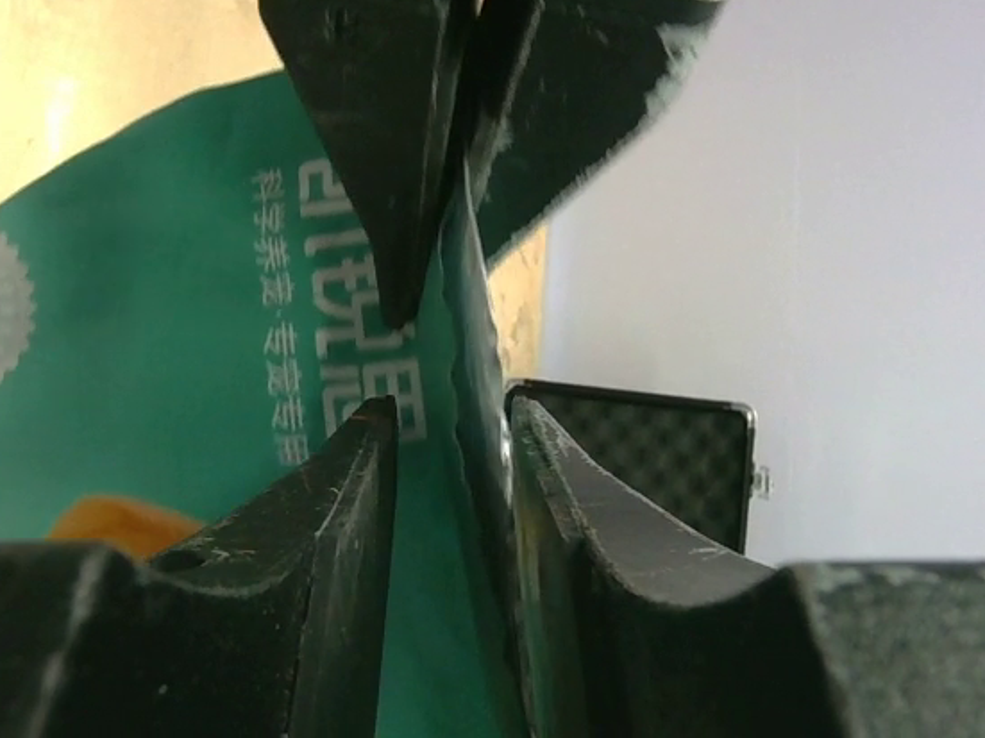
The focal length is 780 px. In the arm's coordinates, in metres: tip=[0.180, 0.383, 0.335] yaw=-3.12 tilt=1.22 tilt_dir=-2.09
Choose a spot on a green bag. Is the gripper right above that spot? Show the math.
Green bag: pixel (131, 343)
Where the gripper would land: (449, 457)
Offset right in the image ~ -0.028 m
Offset up in the image ~ 0.024 m
Image right, in the arm's axes = (cos(yaw), sin(yaw)) = (cos(-3.12), sin(-3.12)) = (-1.000, -0.022)
Image up, in the arm's axes = (-sin(yaw), cos(yaw)) = (0.022, -1.000)
Move = offset right * image right + offset up * image up = -0.028 * (-1.000, -0.022) + 0.024 * (0.022, -1.000) = (0.029, -0.023) m
New position = tip + move = (0.180, 0.383) + (0.029, -0.023) = (0.209, 0.360) m
Distance to move = sqrt(0.029**2 + (-0.023)**2) = 0.037 m
Lined up (within 0.02 m)? 0.037 >= 0.02, so no
